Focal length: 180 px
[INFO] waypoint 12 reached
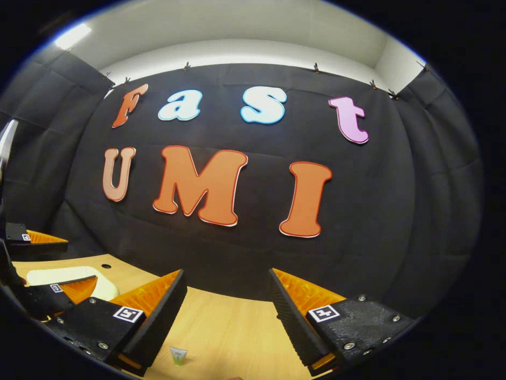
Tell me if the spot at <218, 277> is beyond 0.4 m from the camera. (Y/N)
Y

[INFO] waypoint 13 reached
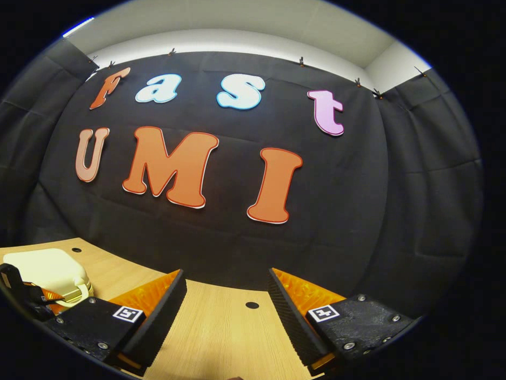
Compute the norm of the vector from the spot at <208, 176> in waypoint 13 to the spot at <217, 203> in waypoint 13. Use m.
0.113

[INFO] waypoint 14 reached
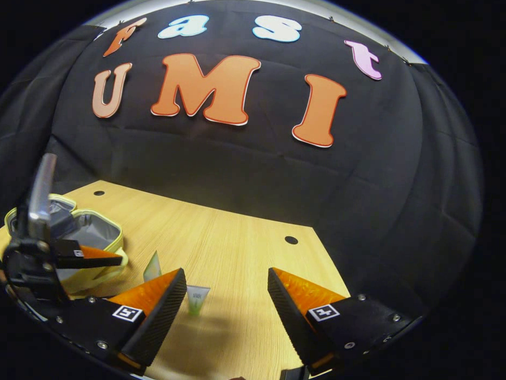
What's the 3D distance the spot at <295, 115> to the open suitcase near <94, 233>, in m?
0.745

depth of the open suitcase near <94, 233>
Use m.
0.318

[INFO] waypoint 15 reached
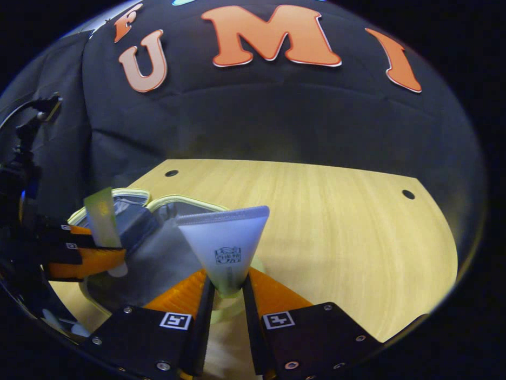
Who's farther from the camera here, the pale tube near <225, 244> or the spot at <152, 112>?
spot at <152, 112>

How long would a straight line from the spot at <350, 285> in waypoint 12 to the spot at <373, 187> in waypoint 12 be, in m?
0.462

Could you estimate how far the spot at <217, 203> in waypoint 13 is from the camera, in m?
0.593

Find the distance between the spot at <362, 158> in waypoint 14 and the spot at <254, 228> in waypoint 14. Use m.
0.521

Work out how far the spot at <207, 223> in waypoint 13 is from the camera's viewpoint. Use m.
0.591

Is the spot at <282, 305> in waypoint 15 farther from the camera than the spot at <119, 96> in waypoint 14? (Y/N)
N

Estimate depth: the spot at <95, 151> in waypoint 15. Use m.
0.607

